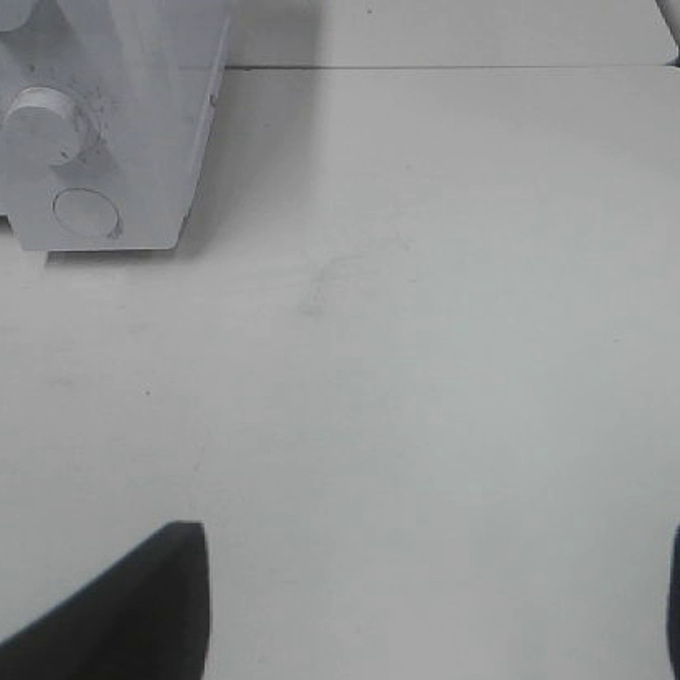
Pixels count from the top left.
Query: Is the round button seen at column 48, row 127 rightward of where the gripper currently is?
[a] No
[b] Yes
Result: a
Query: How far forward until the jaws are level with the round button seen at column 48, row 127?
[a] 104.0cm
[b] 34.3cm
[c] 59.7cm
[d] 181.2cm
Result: b
